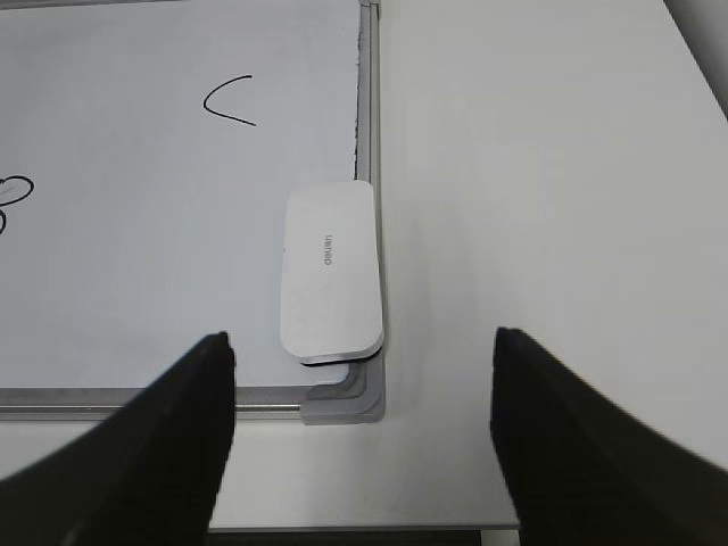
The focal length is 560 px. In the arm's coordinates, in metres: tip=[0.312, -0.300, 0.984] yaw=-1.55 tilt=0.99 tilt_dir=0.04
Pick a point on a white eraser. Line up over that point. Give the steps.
White eraser: at (330, 287)
Spot straight below the gripper: (370, 511)
Gap right in the image ≈ -0.021 m
Gap up in the image ≈ 0.115 m
Image right, in the arm's axes = (cos(yaw), sin(yaw)) = (cos(-1.55), sin(-1.55)) = (0.021, -1.000)
Image up, in the arm's axes = (-sin(yaw), cos(yaw)) = (1.000, 0.021)
Move = gap right · image right + gap up · image up = -0.021 · (0.021, -1.000) + 0.115 · (1.000, 0.021) = (0.115, 0.023) m
Goal = tip + move = (0.312, -0.300) + (0.115, 0.023) = (0.427, -0.277) m
Length of the move = √(0.115² + 0.023²) = 0.117 m
Lined up before the move (within 0.02 m)? 0.117 ≥ 0.02, so no
